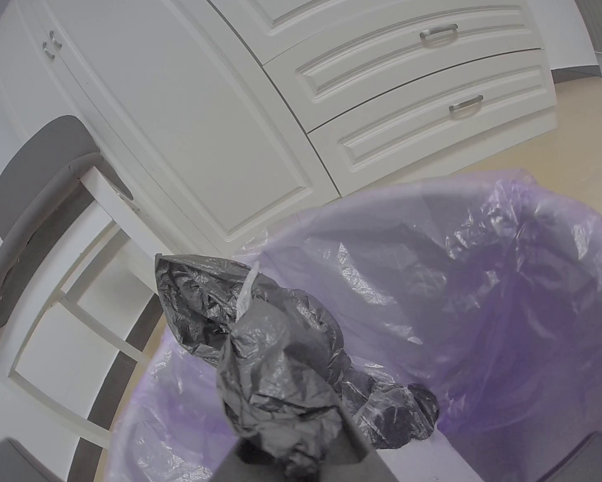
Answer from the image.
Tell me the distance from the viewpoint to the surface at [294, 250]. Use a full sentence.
The distance from the camera to the surface at [294, 250] is 136 millimeters.
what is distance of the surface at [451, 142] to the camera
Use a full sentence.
The z-distance from the camera to the surface at [451, 142] is 462 millimeters.
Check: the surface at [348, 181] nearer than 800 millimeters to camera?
Yes
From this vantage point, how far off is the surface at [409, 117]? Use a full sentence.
From the look of it, the surface at [409, 117] is 443 millimeters from the camera.
